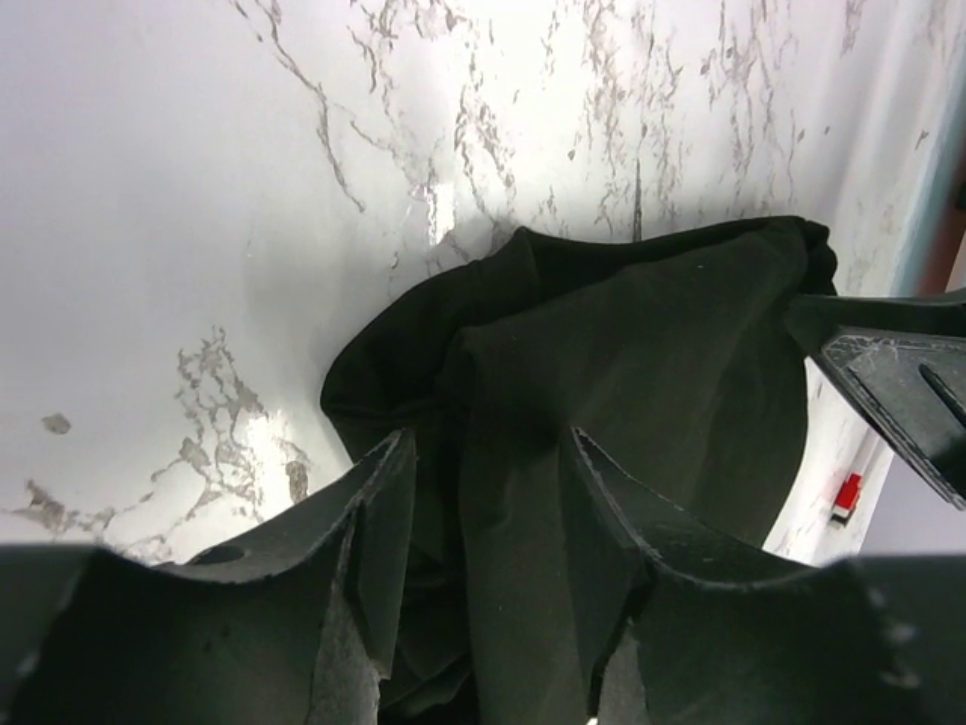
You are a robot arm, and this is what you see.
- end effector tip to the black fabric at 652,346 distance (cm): 6.7
